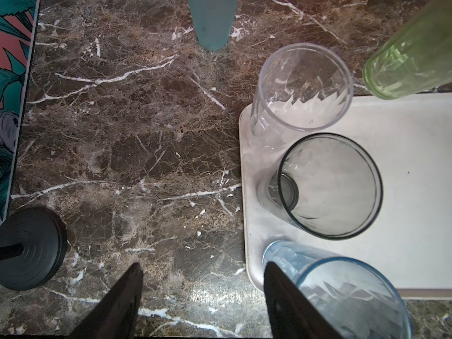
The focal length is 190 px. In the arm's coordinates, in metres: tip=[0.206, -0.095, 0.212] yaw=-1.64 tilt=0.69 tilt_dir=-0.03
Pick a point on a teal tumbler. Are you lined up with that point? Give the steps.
Teal tumbler: at (213, 13)
Going straight down, the gripper lands at: (206, 230)
Gap right in the picture ≈ 0.014 m
Gap up in the picture ≈ 0.291 m
Picture right, in the arm's axes = (cos(yaw), sin(yaw)) = (cos(-1.64), sin(-1.64)) = (-0.069, -0.998)
Picture up, in the arm's axes = (-sin(yaw), cos(yaw)) = (0.998, -0.069)
Move = gap right × picture right + gap up × picture up = 0.014 × (-0.069, -0.998) + 0.291 × (0.998, -0.069) = (0.289, -0.034) m
New position = tip + move = (0.206, -0.095) + (0.289, -0.034) = (0.495, -0.129) m
Length of the move = √(0.289² + (-0.034)²) = 0.291 m
Lined up (within 0.02 m)? 0.291 ≥ 0.02, so no
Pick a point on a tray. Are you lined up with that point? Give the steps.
Tray: at (416, 133)
Going straight down, the gripper lands at: (206, 230)
Gap right in the picture ≈ 0.327 m
Gap up in the picture ≈ 0.135 m
Picture right, in the arm's axes = (cos(yaw), sin(yaw)) = (cos(-1.64), sin(-1.64)) = (-0.069, -0.998)
Picture up, in the arm's axes = (-sin(yaw), cos(yaw)) = (0.998, -0.069)
Move = gap right × picture right + gap up × picture up = 0.327 × (-0.069, -0.998) + 0.135 × (0.998, -0.069) = (0.112, -0.336) m
New position = tip + move = (0.206, -0.095) + (0.112, -0.336) = (0.318, -0.431) m
Length of the move = √(0.112² + (-0.336)²) = 0.354 m
Lined up (within 0.02 m)? 0.354 ≥ 0.02, so no
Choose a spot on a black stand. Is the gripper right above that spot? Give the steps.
Black stand: at (25, 256)
Going straight down, the gripper lands at: (206, 230)
Gap right in the picture ≈ -0.268 m
Gap up in the picture ≈ -0.034 m
Picture right, in the arm's axes = (cos(yaw), sin(yaw)) = (cos(-1.64), sin(-1.64)) = (-0.069, -0.998)
Picture up, in the arm's axes = (-sin(yaw), cos(yaw)) = (0.998, -0.069)
Move = gap right × picture right + gap up × picture up = -0.268 × (-0.069, -0.998) + (-0.034) × (0.998, -0.069) = (-0.015, 0.270) m
New position = tip + move = (0.206, -0.095) + (-0.015, 0.270) = (0.191, 0.175) m
Length of the move = √((-0.015)² + 0.270²) = 0.270 m
Lined up (within 0.02 m)? 0.270 ≥ 0.02, so no
